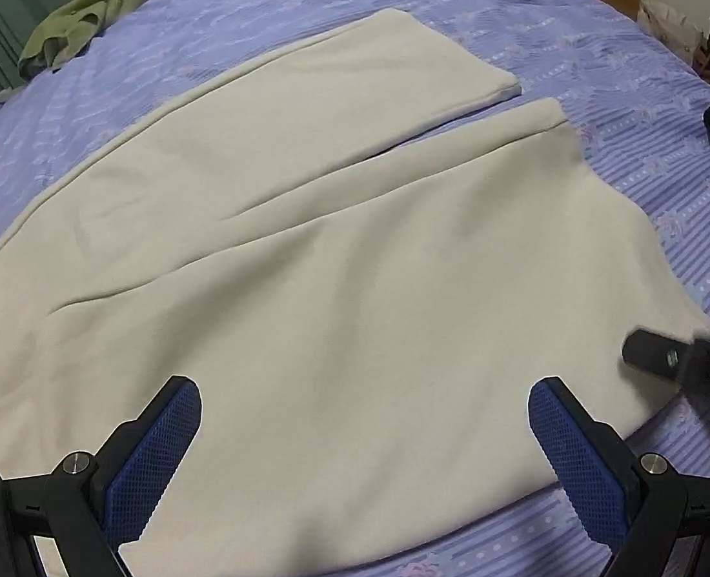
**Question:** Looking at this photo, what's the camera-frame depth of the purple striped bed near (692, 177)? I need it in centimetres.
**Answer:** 23.0 centimetres

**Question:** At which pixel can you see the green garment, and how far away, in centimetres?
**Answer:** (92, 2), 76.4 centimetres

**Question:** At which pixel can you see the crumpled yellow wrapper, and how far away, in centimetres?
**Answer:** I don't see a crumpled yellow wrapper.

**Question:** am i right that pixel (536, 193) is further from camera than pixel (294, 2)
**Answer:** no

